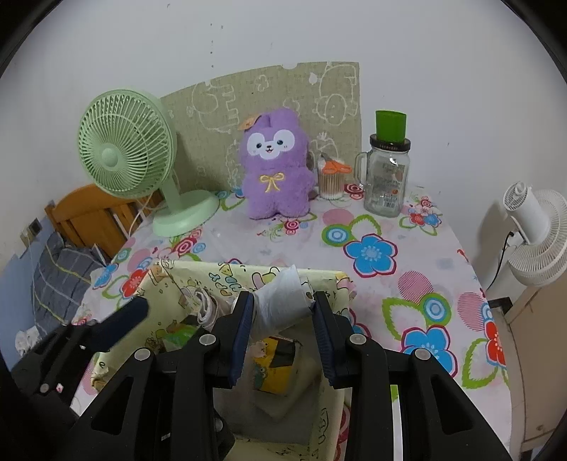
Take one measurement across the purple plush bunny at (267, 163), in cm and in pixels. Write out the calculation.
Actual size ~ 12.0 cm
Edges: (242, 165), (306, 161)
Size in pixels = sqrt((306 - 242)**2 + (165 - 161)**2) = 64 px
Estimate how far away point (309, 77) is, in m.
0.342
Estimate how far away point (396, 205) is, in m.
0.340
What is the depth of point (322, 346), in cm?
8.3
